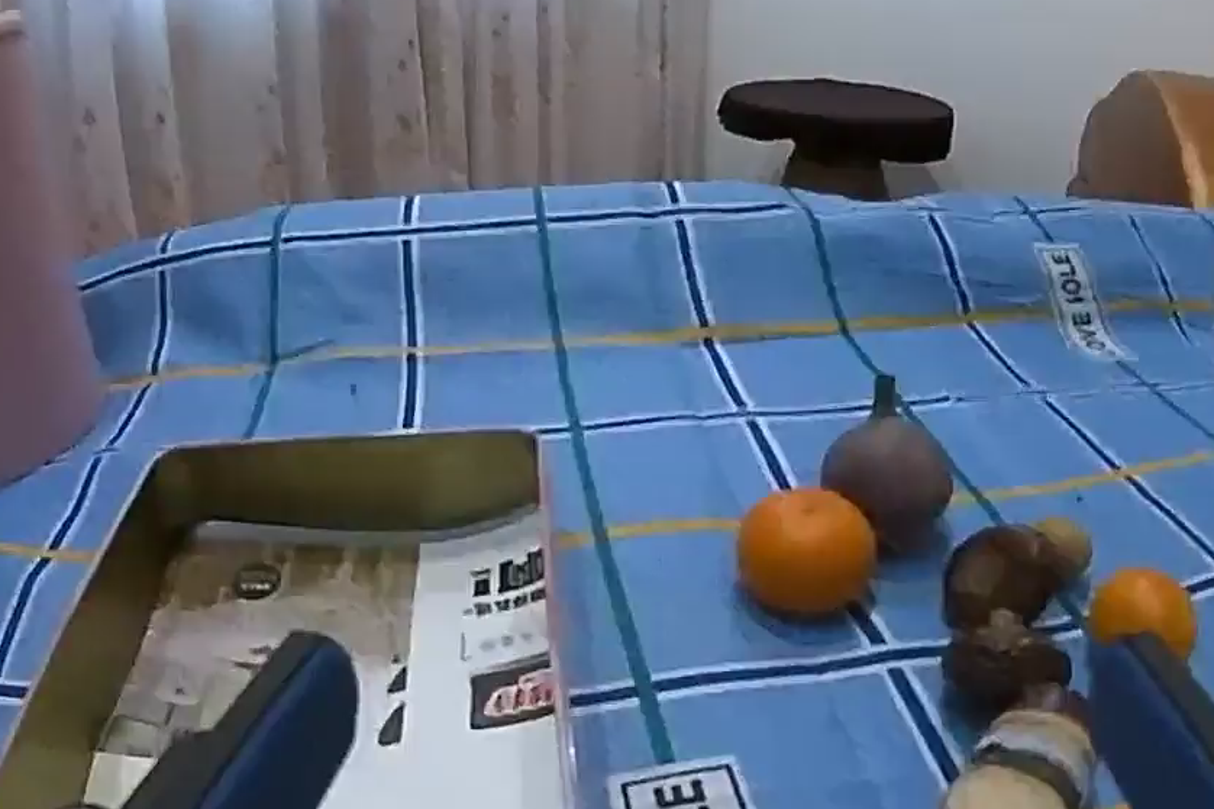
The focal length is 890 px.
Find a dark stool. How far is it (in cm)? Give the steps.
Position in the image: (836, 125)
Opposite edges: (717, 116), (947, 154)
Apparent size = √((947 - 717)² + (154 - 116)²) = 233 px
Real size ≈ 58.4 cm
Distance from the camera = focal length × real size / apparent size = 890 × 58.4 / 233 = 223.1 cm
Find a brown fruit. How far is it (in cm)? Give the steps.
Position in the image: (885, 466)
Opposite edges: (853, 427), (941, 517)
Apparent size = √((941 - 853)² + (517 - 427)²) = 126 px
Real size ≈ 4.6 cm
Distance from the camera = focal length × real size / apparent size = 890 × 4.6 / 126 = 32.5 cm
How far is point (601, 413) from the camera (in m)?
0.404
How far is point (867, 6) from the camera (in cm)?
244.8
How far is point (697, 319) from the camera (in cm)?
47.6
